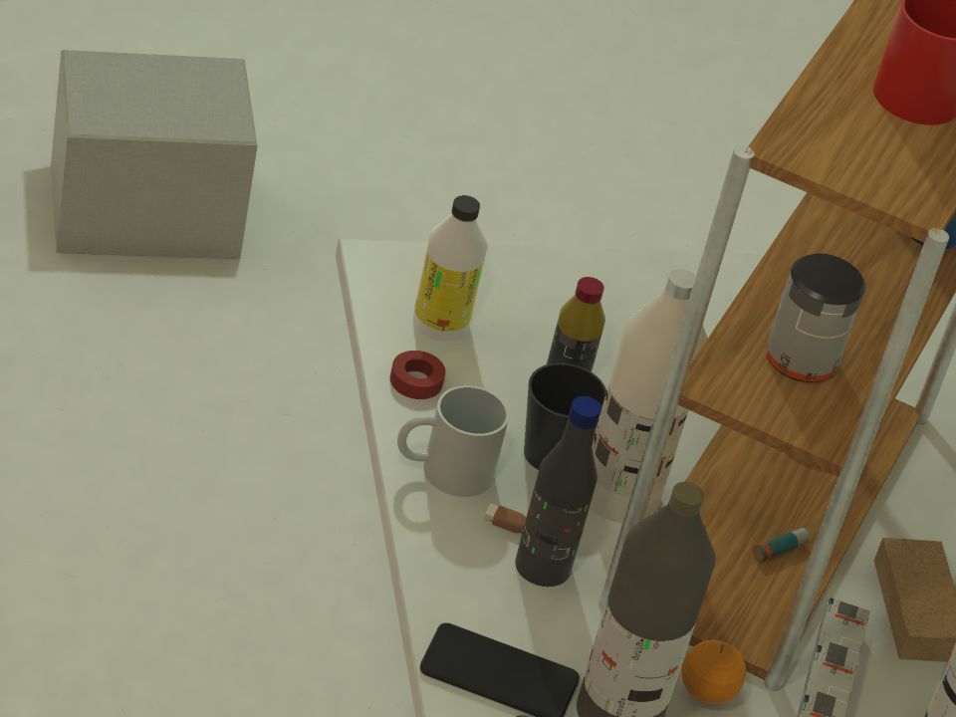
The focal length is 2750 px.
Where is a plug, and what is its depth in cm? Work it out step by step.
Location: (505, 518)
Edge pixels: (486, 510), (523, 525)
Size in pixels = sqrt((523 - 486)^2 + (525 - 510)^2) = 40 px
Physical size ≈ 4.3 cm
Distance from the camera = focal length * physical size / size in pixels = 2750 * 4.3 / 40 = 295.6 cm
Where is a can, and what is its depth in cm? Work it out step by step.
Location: (815, 318)
Edge pixels: (795, 378), (835, 256)
Size in pixels = sqrt((835 - 795)^2 + (378 - 256)^2) = 128 px
Physical size ≈ 12.6 cm
Distance from the camera = focal length * physical size / size in pixels = 2750 * 12.6 / 128 = 270.7 cm
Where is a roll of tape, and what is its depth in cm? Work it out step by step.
Location: (414, 383)
Edge pixels: (392, 369), (444, 380)
Size in pixels = sqrt((444 - 392)^2 + (380 - 369)^2) = 53 px
Physical size ≈ 5.8 cm
Distance from the camera = focal length * physical size / size in pixels = 2750 * 5.8 / 53 = 300.9 cm
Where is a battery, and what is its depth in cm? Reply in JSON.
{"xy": [781, 545], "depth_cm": 292.5}
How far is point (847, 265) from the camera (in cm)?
266.8
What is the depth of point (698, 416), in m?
3.101
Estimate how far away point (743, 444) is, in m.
3.059
